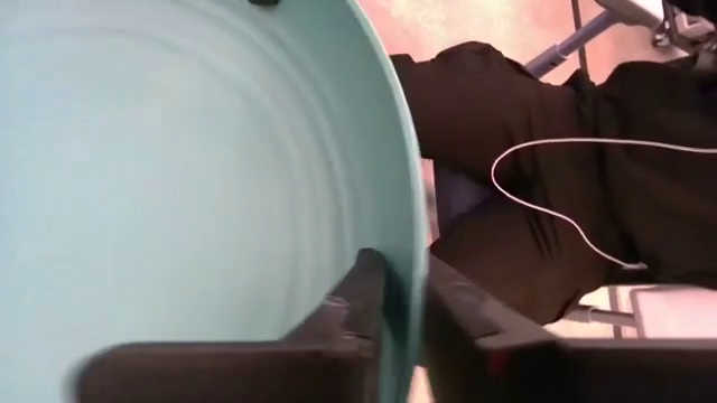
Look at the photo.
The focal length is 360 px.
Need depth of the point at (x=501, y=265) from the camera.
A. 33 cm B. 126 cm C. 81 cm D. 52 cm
D.
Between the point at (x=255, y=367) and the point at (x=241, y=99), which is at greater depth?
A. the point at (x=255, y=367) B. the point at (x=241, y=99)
B.
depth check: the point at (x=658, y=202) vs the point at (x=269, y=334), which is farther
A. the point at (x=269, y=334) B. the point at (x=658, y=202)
B.
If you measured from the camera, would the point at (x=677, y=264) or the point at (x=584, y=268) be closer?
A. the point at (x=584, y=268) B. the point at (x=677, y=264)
B.
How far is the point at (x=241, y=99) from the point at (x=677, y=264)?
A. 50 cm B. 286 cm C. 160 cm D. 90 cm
A.
